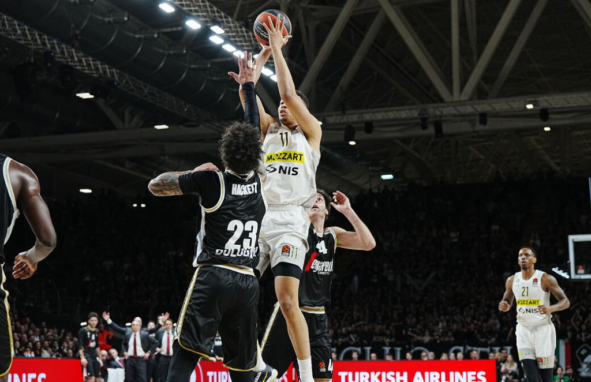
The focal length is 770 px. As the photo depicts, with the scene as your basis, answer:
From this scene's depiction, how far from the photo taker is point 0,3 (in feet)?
47.9

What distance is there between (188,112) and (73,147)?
7012 millimetres

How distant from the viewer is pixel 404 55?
1228 inches

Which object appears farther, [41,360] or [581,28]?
[581,28]

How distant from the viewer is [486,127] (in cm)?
2486

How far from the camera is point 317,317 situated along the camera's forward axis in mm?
8000

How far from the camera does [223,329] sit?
5816mm

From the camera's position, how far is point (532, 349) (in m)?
11.2

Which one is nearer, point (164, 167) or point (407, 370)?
point (407, 370)

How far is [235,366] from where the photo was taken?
5.79m

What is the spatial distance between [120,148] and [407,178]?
18876 millimetres

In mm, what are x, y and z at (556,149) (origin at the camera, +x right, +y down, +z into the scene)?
(13252, -2094, 39062)

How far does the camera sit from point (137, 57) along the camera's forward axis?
18.3 metres

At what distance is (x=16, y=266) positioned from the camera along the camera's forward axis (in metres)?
4.82

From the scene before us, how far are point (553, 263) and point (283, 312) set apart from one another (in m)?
23.1

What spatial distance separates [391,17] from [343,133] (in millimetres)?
5977

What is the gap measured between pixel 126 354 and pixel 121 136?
9.44m

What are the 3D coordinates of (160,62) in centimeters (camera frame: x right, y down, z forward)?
(-336, -319, 1912)

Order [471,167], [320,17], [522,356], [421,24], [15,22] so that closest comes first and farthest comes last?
[522,356]
[15,22]
[320,17]
[421,24]
[471,167]

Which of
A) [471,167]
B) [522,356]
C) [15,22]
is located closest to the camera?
[522,356]

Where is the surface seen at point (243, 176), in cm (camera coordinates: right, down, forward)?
(-39, -11, 588)

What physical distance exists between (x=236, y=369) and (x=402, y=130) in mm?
21030

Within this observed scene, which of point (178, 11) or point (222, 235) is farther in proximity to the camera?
point (178, 11)
